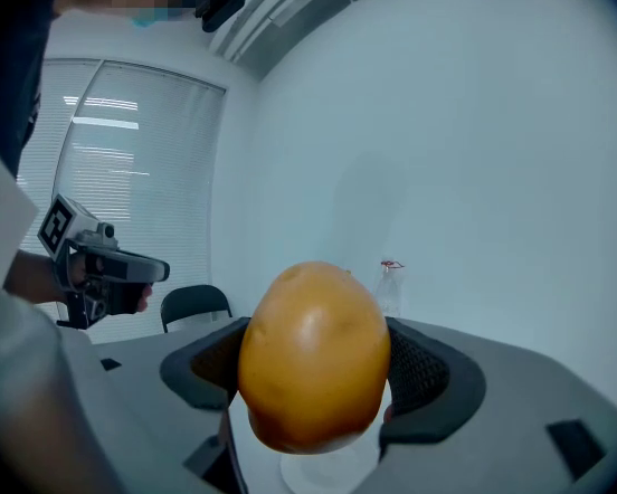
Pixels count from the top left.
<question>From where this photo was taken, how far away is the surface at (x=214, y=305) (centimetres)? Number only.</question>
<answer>110.7</answer>
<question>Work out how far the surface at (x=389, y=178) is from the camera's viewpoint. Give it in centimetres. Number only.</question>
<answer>50.0</answer>
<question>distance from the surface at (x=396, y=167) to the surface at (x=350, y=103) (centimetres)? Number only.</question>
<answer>39.1</answer>
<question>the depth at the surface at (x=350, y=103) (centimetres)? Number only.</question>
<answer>57.7</answer>
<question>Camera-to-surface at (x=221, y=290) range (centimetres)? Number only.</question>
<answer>121.1</answer>
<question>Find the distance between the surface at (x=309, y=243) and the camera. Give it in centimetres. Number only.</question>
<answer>78.5</answer>
